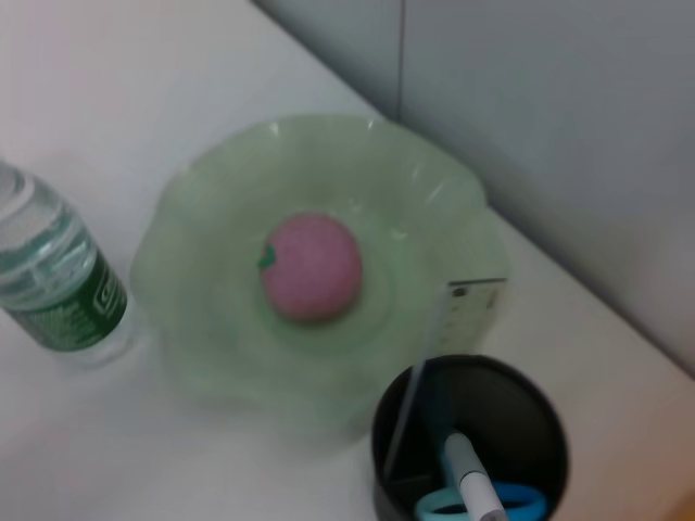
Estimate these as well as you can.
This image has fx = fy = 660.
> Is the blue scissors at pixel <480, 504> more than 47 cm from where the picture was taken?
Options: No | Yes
No
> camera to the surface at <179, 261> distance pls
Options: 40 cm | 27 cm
40 cm
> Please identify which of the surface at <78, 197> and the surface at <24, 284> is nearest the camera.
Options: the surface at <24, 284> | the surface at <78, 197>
the surface at <24, 284>
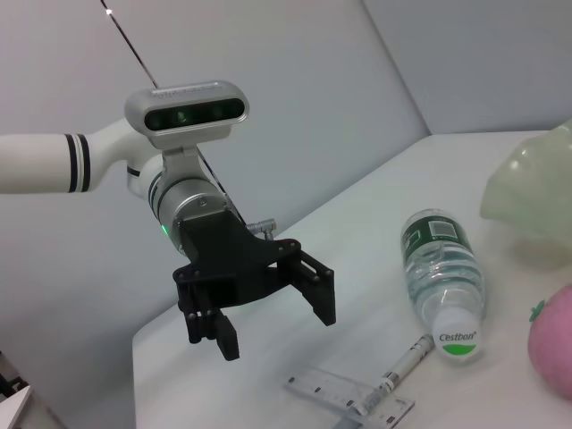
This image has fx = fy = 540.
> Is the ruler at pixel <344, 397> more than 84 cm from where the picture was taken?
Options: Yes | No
No
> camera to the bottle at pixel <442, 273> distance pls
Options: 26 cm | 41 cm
41 cm
